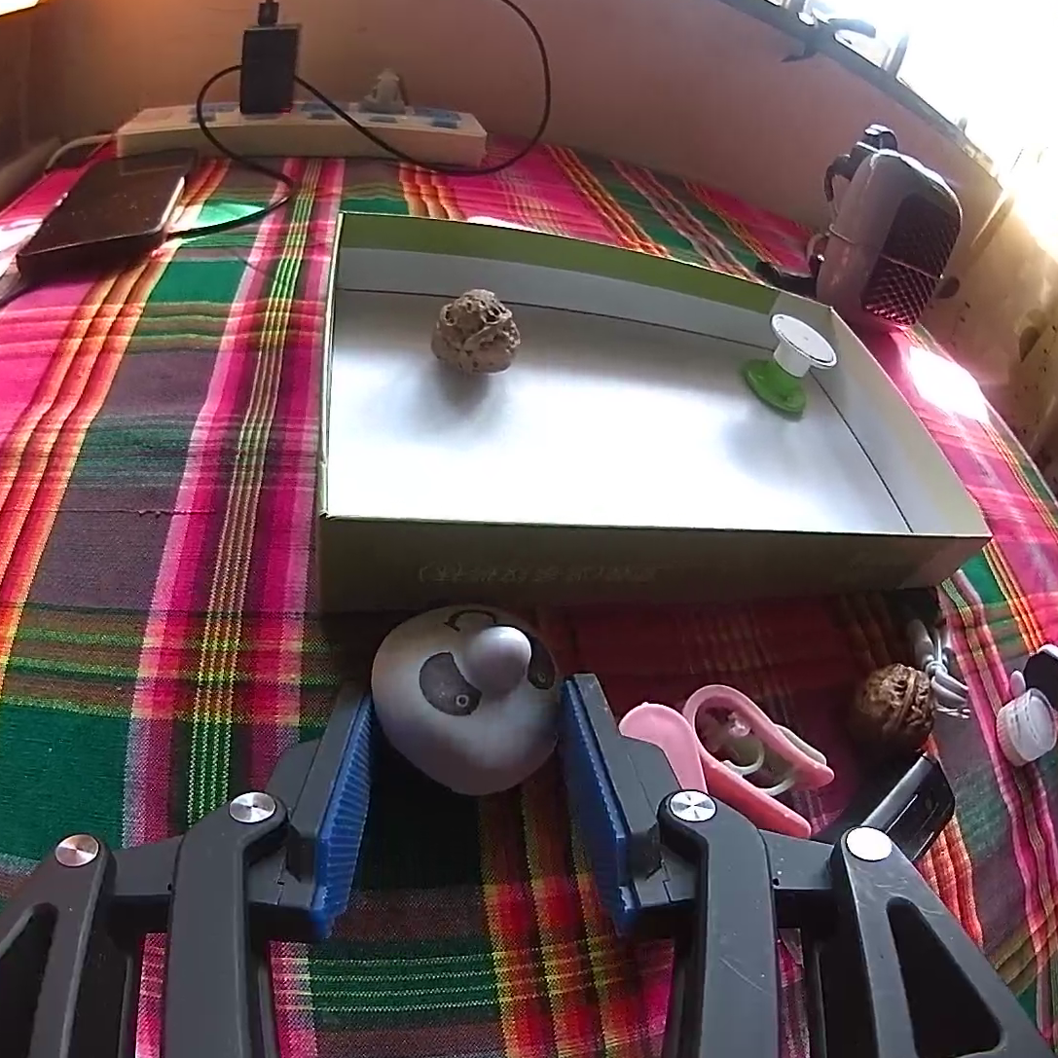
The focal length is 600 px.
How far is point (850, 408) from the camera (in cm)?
24.4
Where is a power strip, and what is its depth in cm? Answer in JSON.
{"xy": [438, 135], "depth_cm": 33.5}
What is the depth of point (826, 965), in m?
0.053
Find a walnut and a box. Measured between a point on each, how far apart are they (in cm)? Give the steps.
Walnut: at (476, 337), depth ~ 18.2 cm
Box: at (616, 469), depth ~ 19.0 cm
Offset across the image ~ 6.1 cm
Depth offset = 19.0 - 18.2 = 0.8 cm
Distance = sqrt(offset across the image**2 + depth offset**2) = sqrt(6.1**2 + 0.8**2) = 6.2 cm
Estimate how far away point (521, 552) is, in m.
0.128
